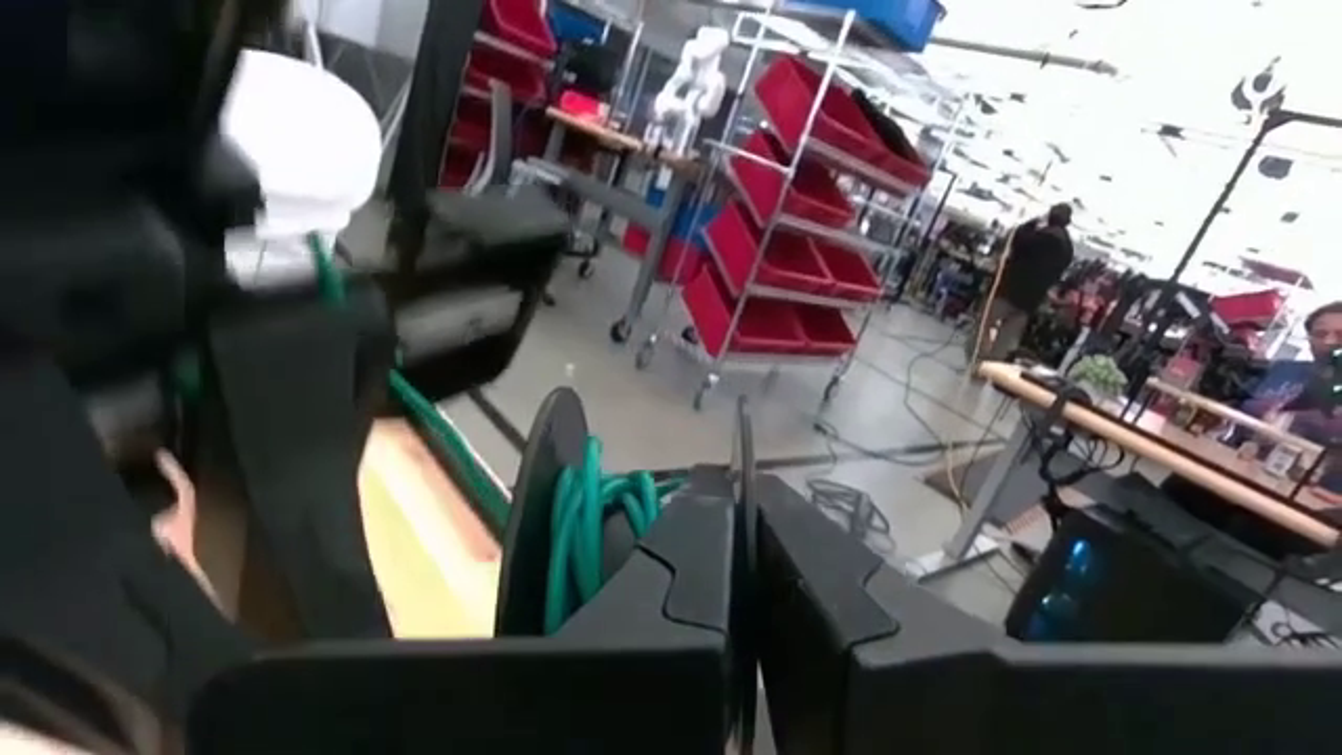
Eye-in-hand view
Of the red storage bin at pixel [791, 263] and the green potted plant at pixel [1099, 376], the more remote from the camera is the red storage bin.
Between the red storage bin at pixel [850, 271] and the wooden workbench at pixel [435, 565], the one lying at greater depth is the red storage bin.
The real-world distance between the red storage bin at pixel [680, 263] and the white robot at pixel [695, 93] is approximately 0.815 m.
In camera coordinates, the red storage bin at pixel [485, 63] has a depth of 4.144 m.
